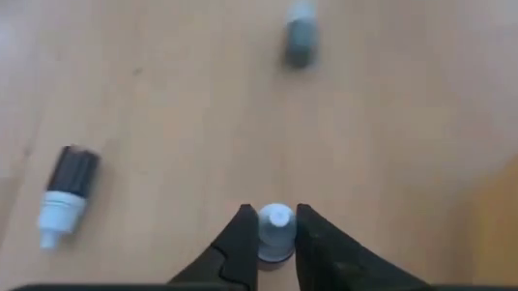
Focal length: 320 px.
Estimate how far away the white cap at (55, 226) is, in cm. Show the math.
Actual span: about 2.6 cm
Edges: (48, 249), (67, 193)
Span in pixels = sqrt((67 - 48)^2 + (249 - 193)^2) = 59 px
Depth = focal length * actual span / span in pixels = 320 * 2.6 / 59 = 14.1 cm
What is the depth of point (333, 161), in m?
0.170
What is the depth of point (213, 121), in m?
0.179
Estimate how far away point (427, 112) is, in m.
0.184
